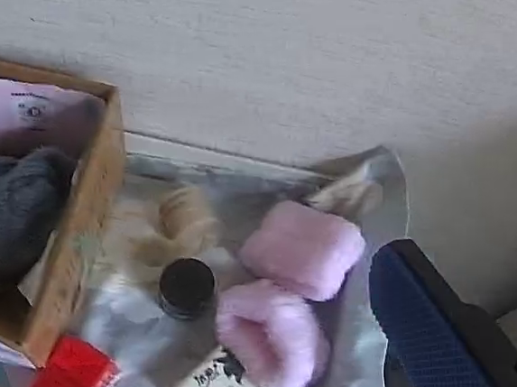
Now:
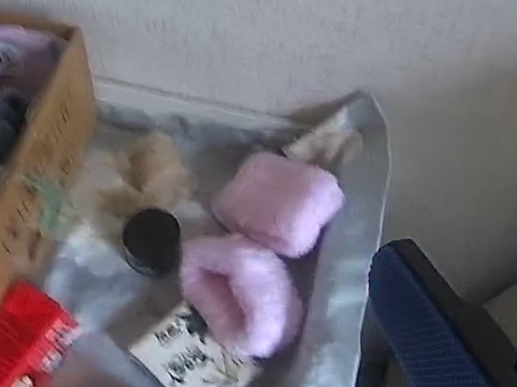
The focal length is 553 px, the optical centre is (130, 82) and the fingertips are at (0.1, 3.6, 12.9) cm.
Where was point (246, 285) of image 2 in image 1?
[281, 331]
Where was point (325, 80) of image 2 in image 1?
[350, 137]
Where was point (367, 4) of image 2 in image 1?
[396, 71]
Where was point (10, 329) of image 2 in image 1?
[62, 382]
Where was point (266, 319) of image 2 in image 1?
[300, 362]
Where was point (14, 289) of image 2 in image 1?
[60, 341]
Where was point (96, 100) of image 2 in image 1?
[126, 152]
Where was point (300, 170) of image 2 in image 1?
[326, 220]
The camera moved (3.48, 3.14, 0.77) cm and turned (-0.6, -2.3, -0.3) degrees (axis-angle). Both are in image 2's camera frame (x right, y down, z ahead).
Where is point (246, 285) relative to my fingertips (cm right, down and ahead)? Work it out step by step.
Match in image 1: (281, 331)
Lens distortion: too large to triangulate
Estimated depth ~ 27.5 cm
Right of the camera ~ 6.2 cm
Down from the camera ~ 10.8 cm
Offset = (right, down, depth) - fingertips = (6.2, 10.8, 27.5) - (0.1, 3.6, 12.9) = (6.1, 7.2, 14.6) cm
Between the fingers? no
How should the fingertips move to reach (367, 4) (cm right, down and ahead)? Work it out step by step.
Match in image 1: (396, 71)
Lens distortion: too large to triangulate
Estimated depth ~ 24.5 cm
Right of the camera ~ 11.3 cm
Down from the camera ~ -3.8 cm
Offset = (right, down, depth) - fingertips = (11.3, -3.8, 24.5) - (0.1, 3.6, 12.9) = (11.2, -7.4, 11.6) cm
Between the fingers? no
